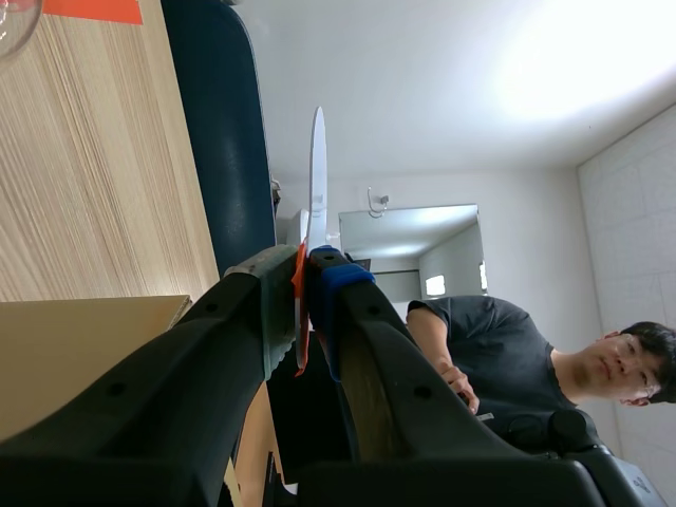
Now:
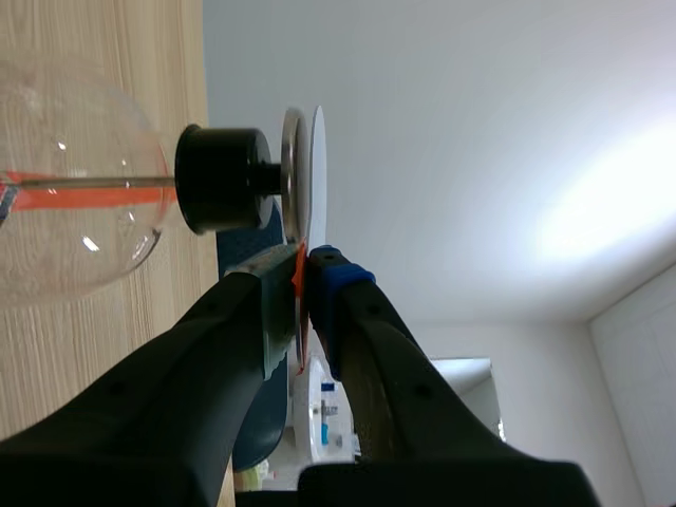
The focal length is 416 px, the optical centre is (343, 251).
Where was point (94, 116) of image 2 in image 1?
out of view
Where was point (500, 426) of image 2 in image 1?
[482, 267]
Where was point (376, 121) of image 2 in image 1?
out of view
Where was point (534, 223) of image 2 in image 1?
[536, 58]
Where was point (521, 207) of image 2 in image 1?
[523, 39]
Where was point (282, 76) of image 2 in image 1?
out of view
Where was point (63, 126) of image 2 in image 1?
out of view
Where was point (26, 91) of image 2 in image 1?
out of view
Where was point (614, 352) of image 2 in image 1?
[597, 196]
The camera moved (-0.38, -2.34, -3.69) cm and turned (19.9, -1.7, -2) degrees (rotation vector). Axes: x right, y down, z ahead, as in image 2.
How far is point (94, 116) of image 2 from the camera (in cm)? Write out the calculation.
In image 1: out of view, so can't triangulate
Depth by eye: about 28.0 cm
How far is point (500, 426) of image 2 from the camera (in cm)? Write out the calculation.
In image 1: (482, 267)
Lens distortion: small
Corrected for the turn = (482, 267) rotated by (-19.9, 1.7, 2) degrees = (505, 427)
Parallax in x = 505 - 500 = 5 px, too small to triangulate
Depth by eye: about 265.3 cm
